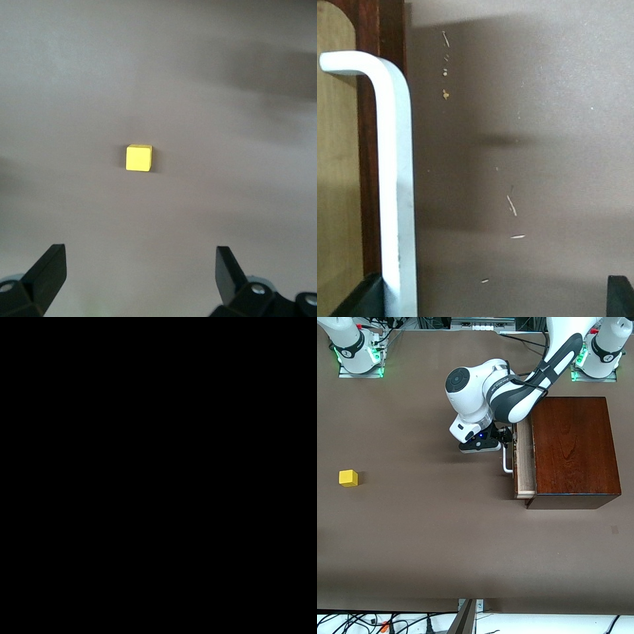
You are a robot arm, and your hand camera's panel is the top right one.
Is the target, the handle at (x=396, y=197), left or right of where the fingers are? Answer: left
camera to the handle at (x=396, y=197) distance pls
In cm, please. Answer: 13.3 cm
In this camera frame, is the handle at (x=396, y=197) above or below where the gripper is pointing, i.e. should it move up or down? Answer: up
